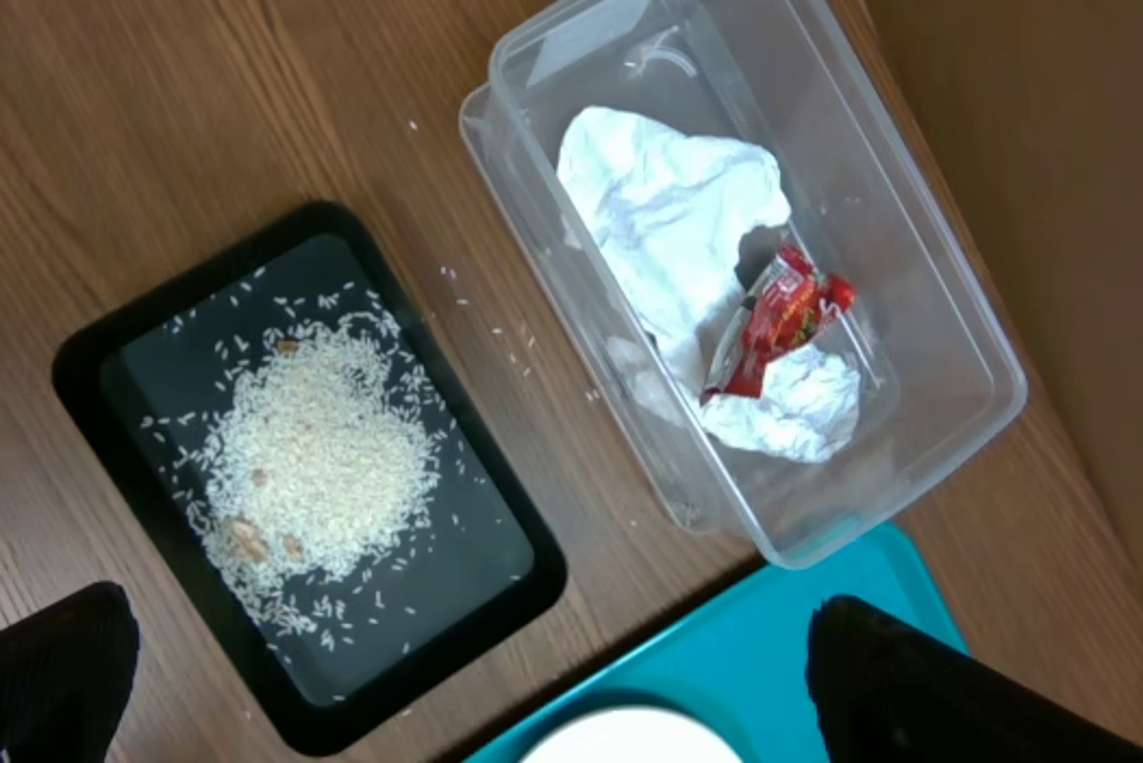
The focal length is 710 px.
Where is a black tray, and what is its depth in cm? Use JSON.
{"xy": [137, 364], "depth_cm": 40.8}
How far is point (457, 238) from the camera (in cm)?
44.4
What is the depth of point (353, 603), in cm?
42.7
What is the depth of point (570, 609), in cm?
45.2
